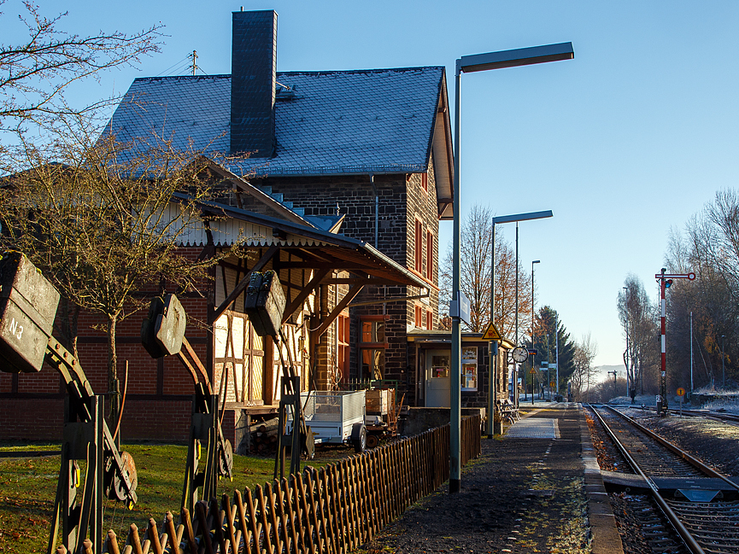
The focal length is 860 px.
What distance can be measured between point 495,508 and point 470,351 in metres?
18.4

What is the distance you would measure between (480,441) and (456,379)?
863cm

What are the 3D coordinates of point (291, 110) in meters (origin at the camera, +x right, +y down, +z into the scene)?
(-2.54, -5.44, 28.17)

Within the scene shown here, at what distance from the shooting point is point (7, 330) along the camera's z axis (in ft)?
15.1

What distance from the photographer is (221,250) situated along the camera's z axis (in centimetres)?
1643

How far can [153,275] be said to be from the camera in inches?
545

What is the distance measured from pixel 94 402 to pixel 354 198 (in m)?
20.7

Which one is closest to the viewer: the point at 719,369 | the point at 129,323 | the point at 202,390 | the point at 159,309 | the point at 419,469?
the point at 159,309

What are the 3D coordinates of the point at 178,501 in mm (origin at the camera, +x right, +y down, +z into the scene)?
(-2331, 2749, 10435)

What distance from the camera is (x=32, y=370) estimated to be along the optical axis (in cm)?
497

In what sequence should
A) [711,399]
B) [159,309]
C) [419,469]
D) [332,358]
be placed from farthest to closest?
[711,399] > [332,358] > [419,469] > [159,309]

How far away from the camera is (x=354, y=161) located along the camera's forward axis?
2598 centimetres

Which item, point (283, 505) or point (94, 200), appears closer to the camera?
point (283, 505)

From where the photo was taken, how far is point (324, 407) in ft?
57.4

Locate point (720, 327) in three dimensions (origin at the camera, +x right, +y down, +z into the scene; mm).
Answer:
(29382, 4226, 71544)

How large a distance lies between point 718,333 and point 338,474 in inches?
2783

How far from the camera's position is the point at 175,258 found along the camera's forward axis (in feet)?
45.8

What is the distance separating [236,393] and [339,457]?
254 centimetres

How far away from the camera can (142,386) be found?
56.4ft

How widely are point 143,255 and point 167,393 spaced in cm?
618

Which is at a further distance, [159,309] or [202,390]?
[202,390]

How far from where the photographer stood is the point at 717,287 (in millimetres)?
70561

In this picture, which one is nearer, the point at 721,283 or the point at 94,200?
the point at 94,200
